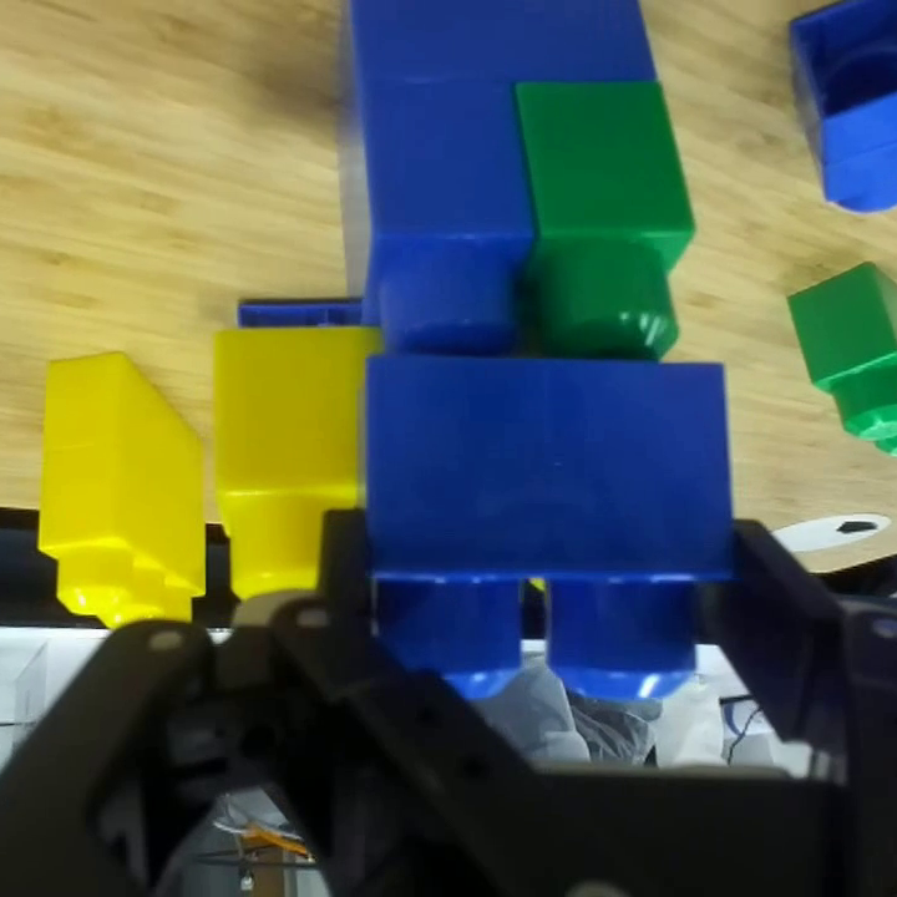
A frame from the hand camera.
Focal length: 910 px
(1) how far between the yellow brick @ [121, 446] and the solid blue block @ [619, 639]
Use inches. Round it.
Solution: My estimate is 9 in.
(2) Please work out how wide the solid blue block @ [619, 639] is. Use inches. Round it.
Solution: roughly 1 in
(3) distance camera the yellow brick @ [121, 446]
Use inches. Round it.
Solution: Close to 13 in.
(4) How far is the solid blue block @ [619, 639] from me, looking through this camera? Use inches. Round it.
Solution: Roughly 6 in from the viewpoint.
